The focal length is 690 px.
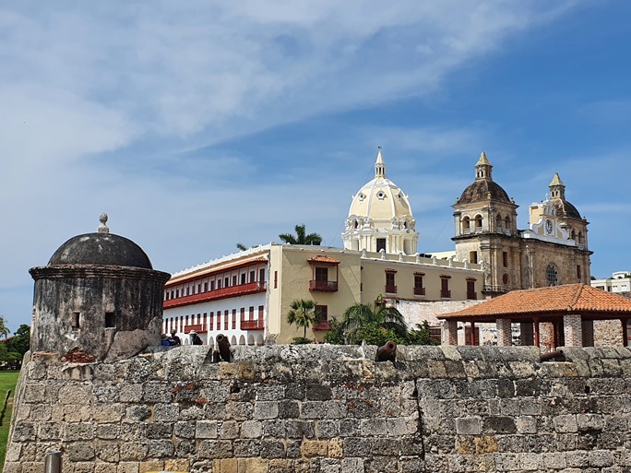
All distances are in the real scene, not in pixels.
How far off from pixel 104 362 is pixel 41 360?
0.59 m

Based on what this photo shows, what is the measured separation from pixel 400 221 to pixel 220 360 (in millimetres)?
57788

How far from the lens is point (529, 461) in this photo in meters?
7.00

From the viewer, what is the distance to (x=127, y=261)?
7.05 metres

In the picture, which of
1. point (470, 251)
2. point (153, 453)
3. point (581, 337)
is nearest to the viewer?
point (153, 453)

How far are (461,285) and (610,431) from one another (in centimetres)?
5016

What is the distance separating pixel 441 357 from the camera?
7.12m

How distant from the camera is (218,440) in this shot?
21.4 feet

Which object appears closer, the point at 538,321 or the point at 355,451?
the point at 355,451

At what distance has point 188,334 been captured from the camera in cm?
5605

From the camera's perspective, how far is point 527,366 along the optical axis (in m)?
7.27

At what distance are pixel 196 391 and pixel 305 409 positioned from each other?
107 cm

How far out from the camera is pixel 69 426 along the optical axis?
6.45m

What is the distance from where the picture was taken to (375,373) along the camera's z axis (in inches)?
272

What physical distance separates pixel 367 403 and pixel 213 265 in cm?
4844

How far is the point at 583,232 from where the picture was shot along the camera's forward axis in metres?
71.6

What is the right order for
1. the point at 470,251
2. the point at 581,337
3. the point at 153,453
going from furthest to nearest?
the point at 470,251, the point at 581,337, the point at 153,453

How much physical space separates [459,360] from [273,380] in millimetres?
1969

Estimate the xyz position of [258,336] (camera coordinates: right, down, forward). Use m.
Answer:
(-3.82, 6.71, 46.27)

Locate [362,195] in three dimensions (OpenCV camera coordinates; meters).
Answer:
(4.60, -4.00, 67.57)

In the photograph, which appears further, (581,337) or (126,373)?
(581,337)

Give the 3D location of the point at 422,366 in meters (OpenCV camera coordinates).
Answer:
(1.10, 1.34, 7.04)
